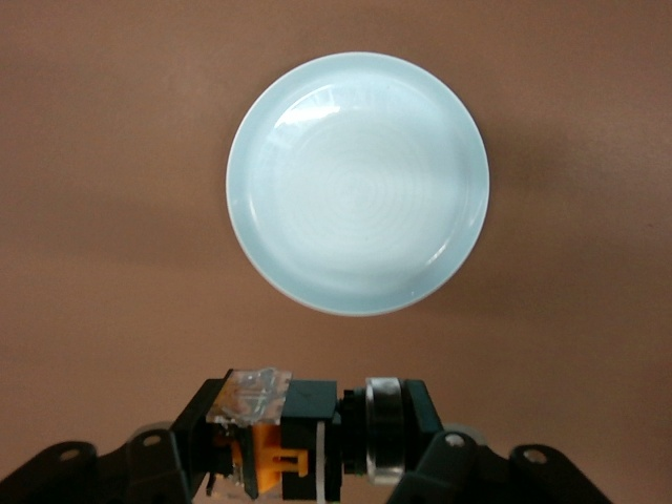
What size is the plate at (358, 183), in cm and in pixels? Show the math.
Real span ≈ 18.4 cm
Edges: (226, 183), (488, 183)
Span in pixels = 488 - 226 = 262 px
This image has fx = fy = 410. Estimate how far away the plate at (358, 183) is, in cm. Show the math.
Distance = focal length × real span / span in pixels = 410 × 18.4 / 262 = 28.8 cm
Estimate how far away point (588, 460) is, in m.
0.361
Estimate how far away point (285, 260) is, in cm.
31.5
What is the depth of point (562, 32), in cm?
26.1
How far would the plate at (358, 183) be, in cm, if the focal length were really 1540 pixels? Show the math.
Distance = focal length × real span / span in pixels = 1540 × 18.4 / 262 = 108.2 cm
